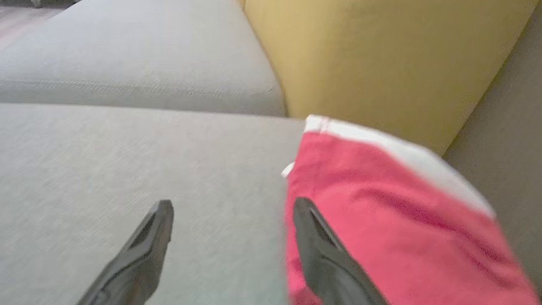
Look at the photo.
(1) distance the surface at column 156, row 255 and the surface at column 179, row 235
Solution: about 12.5cm
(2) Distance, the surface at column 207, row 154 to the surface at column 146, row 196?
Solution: about 8.2cm
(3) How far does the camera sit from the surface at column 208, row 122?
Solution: about 35.6cm
